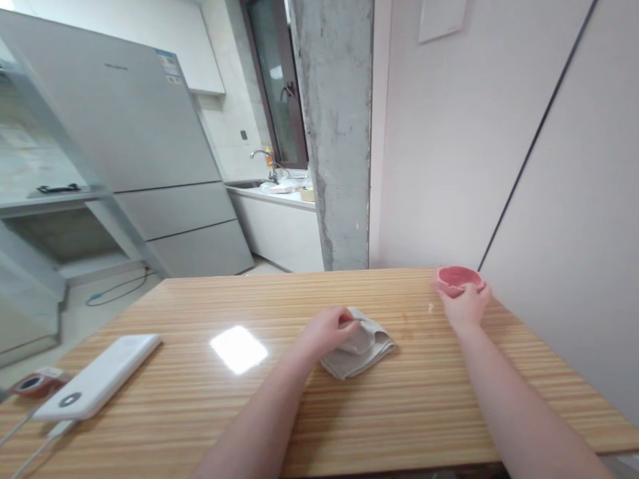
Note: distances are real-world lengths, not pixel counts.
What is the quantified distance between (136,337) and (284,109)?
214.9 cm

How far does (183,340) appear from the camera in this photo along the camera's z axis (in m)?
0.486

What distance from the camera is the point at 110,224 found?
1.856 meters

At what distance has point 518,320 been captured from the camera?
409 millimetres

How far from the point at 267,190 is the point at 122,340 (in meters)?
1.129

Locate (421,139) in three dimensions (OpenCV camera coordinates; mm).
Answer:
(278, -357, 576)

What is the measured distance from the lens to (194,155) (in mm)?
1374

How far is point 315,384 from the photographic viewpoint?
13.35 inches

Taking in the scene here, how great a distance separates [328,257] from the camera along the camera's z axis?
1029 mm

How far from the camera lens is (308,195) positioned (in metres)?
1.122

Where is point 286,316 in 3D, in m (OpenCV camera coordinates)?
(-0.069, 0.229, 0.506)

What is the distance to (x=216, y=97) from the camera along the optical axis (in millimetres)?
2085

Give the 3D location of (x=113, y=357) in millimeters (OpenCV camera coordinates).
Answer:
(-345, 267, 425)

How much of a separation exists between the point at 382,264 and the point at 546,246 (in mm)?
522

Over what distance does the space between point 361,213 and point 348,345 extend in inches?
20.45

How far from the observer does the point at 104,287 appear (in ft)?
6.676
